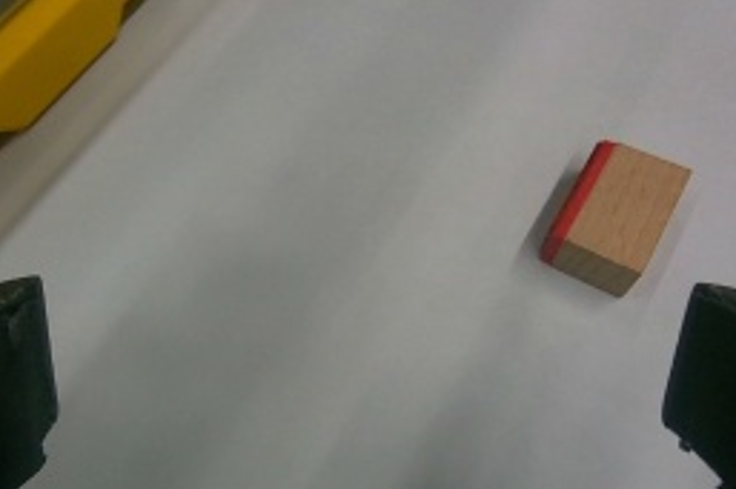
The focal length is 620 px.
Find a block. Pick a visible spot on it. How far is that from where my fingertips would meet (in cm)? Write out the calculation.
Where the fingertips would meet: at (353, 321), depth ≈ 11.4 cm
Block: at (614, 218), depth ≈ 15.8 cm
Forward = object depth - fingertip depth = 15.8 - 11.4 = 4.4 cm
Right of the fingertips ≈ 7.0 cm
Down from the fingertips ≈ -2.3 cm
Total distance = sqrt(forward^2 + right^2 + down^2) = sqrt(4.4^2 + 7.0^2 + (-2.3)^2) = 8.6 cm
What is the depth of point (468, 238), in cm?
17.7
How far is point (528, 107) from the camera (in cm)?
19.4
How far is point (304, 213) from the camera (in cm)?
18.6
